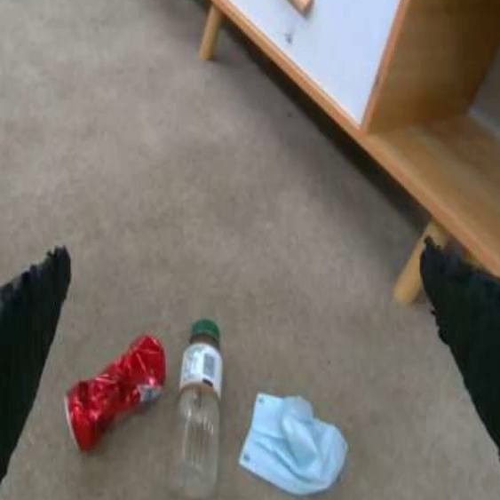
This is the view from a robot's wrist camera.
[INFO] the pale blue face mask width estimate: 12 cm.
[INFO] distance from camera to the pale blue face mask: 51 cm.
